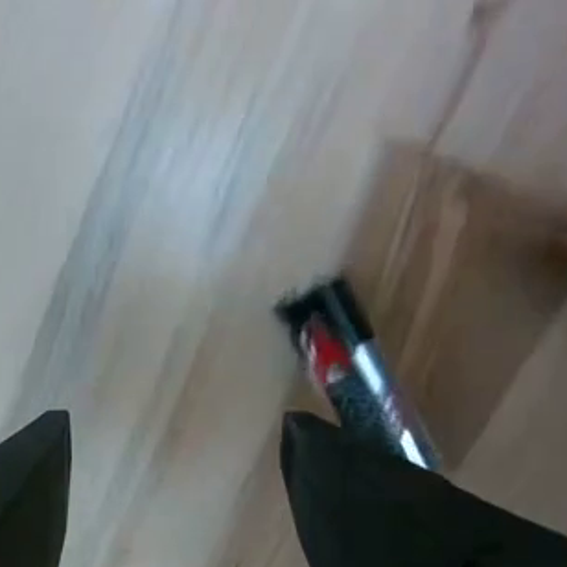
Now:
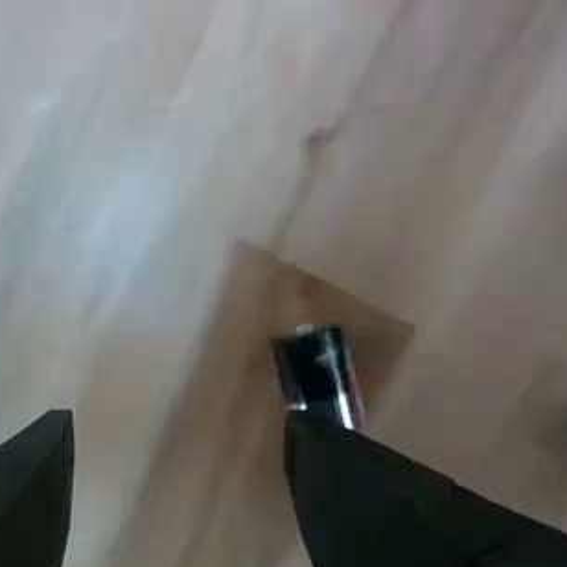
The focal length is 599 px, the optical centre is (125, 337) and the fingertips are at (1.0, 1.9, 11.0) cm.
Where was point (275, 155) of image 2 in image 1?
[434, 29]
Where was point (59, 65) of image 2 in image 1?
out of view
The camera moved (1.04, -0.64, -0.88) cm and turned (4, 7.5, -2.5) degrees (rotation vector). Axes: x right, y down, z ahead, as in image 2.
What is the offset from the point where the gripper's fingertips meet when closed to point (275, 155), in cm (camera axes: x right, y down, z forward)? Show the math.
In image 1: (434, 29)
Lens distortion: small
With the camera's turn undone = (434, 29) rotated by (-4, -7.5, 2.5) degrees = (344, 106)
Shift in x = 344 − 275 = 69 px
Pixels from centre = 344 − 125 = 219 px
Depth = (focal length × move right − pixels from centre × move ahead) / shift = (599 × 1.04 − 219 × (-0.88)) / 69 = (622.96 − (-192.72)) / 69 = 815.68 / 69 = 11.8 cm
Right of the camera = (x − centre x) × depth / focal length = (275 − 125) × 11.8 / 599 = 3.0 cm
Down from the camera = (y − centre y) × depth / focal length = (155 − 337) × 11.8 / 599 = -3.6 cm
From the fingertips = (right, down, depth) − fingertips = (3.0, -3.6, 11.8) − (1.0, 1.9, 11.0) = (2.0, -5.5, 0.8) cm
If I closed now, would that point be between the fingertips? no
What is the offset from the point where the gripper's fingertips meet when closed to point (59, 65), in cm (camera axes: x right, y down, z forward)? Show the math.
In image 1: out of view, so can't triangulate
Estimated depth ≈ 12.2 cm
Right of the camera = (x − centre x) × depth / focal length = (59 − 125) × 12.2 / 599 = -1.3 cm
Down from the camera = (y − centre y) × depth / focal length = (65 − 337) × 12.2 / 599 = -5.5 cm
From the fingertips = (right, down, depth) − fingertips = (-1.3, -5.5, 12.2) − (1.0, 1.9, 11.0) = (-2.3, -7.4, 1.2) cm
If I closed now, would that point be between the fingertips? no
